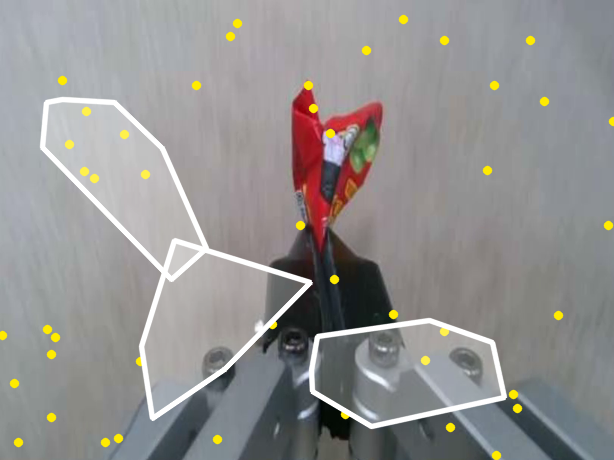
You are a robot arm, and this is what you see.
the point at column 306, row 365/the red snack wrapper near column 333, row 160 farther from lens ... the red snack wrapper near column 333, row 160
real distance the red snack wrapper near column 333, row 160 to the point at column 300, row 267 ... 3 centimeters
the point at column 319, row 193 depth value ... 14 centimeters
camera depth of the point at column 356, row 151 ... 14 centimeters
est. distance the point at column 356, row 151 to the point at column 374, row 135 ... 1 centimeter
